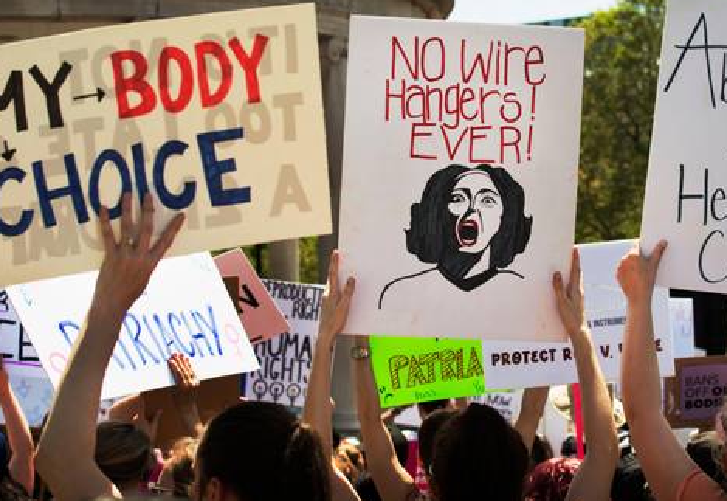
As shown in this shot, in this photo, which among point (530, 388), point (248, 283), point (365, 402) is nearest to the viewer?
point (365, 402)

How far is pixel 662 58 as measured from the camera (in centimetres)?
548

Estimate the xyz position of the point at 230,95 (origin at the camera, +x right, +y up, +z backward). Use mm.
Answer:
(-468, 545, -5545)

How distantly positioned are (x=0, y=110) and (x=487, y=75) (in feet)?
5.62

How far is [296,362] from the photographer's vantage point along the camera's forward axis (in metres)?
11.5

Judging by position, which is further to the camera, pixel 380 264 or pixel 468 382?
pixel 468 382

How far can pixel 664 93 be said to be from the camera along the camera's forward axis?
552 centimetres

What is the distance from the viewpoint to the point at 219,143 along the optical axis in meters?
5.53

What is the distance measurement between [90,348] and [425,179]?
6.08ft

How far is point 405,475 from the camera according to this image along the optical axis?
5.07 meters

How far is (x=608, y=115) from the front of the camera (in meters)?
52.4

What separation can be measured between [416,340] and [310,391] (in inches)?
144

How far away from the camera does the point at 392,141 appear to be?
18.1 ft

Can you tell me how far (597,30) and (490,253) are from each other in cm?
4907

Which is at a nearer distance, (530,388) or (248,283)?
(530,388)

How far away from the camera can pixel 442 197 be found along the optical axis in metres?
5.58

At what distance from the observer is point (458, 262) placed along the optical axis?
18.2ft

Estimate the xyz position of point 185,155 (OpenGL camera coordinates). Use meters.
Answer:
(-0.61, 0.33, -5.45)

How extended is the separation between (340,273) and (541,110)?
93 cm

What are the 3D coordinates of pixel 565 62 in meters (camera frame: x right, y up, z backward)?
(0.71, 0.66, -5.54)

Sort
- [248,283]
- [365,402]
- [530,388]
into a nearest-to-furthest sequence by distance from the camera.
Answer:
[365,402]
[530,388]
[248,283]

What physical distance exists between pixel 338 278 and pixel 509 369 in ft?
8.97
